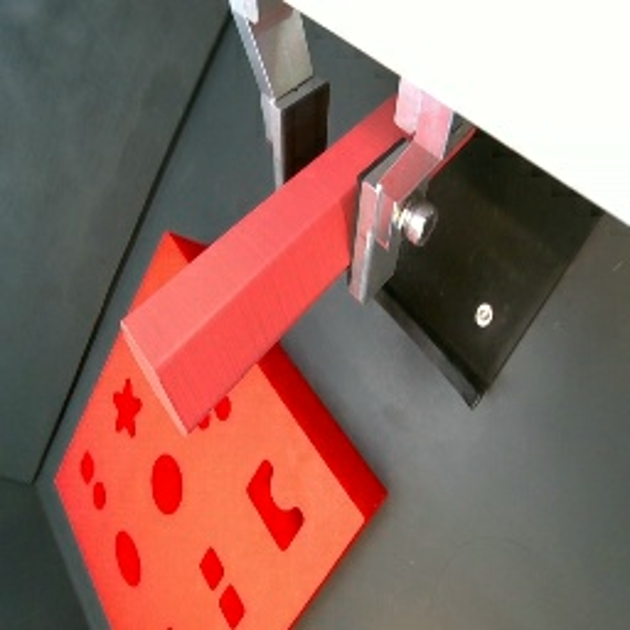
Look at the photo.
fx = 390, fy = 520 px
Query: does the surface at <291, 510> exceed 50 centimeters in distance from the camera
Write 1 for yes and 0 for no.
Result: 0
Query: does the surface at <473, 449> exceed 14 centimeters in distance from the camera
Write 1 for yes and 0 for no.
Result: 1
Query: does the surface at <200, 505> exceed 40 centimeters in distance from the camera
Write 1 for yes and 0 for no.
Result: 0
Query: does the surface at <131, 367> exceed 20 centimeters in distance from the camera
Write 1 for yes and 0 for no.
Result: 1
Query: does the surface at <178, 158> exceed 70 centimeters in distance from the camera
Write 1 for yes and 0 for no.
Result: 0
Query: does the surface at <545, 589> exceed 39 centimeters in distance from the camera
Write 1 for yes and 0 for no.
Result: 0
